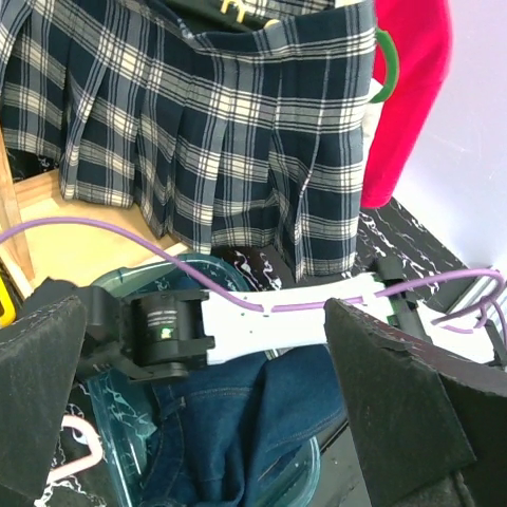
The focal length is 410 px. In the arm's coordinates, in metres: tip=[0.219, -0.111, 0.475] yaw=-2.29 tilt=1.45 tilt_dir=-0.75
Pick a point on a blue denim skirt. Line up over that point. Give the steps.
Blue denim skirt: pixel (232, 421)
Going straight down, the gripper lands at: (126, 462)
Offset right in the picture ≈ 0.109 m
Offset up in the picture ≈ 0.035 m
Picture right, in the arm's axes = (cos(yaw), sin(yaw)) = (cos(-2.29), sin(-2.29)) = (-0.659, -0.752)
Picture up, in the arm's axes = (-sin(yaw), cos(yaw)) = (0.752, -0.659)
Move = offset right × picture right + offset up × picture up = 0.109 × (-0.659, -0.752) + 0.035 × (0.752, -0.659) = (-0.046, -0.105) m
Goal = tip + move = (0.219, -0.111) + (-0.046, -0.105) = (0.173, -0.216) m
Distance to move = √((-0.046)² + (-0.105)²) = 0.115 m
Lined up to begin with (within 0.02 m)? 0.115 ≥ 0.02, so no
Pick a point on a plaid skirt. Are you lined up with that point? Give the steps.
Plaid skirt: pixel (212, 138)
Going straight down, the gripper lands at: (126, 462)
Offset right in the picture ≈ 0.046 m
Offset up in the picture ≈ 0.329 m
Picture right, in the arm's axes = (cos(yaw), sin(yaw)) = (cos(-2.29), sin(-2.29)) = (-0.659, -0.752)
Picture up, in the arm's axes = (-sin(yaw), cos(yaw)) = (0.752, -0.659)
Move = offset right × picture right + offset up × picture up = 0.046 × (-0.659, -0.752) + 0.329 × (0.752, -0.659) = (0.217, -0.251) m
Goal = tip + move = (0.219, -0.111) + (0.217, -0.251) = (0.436, -0.362) m
Distance to move = √(0.217² + (-0.251)²) = 0.332 m
Lined up (within 0.02 m)? 0.332 ≥ 0.02, so no
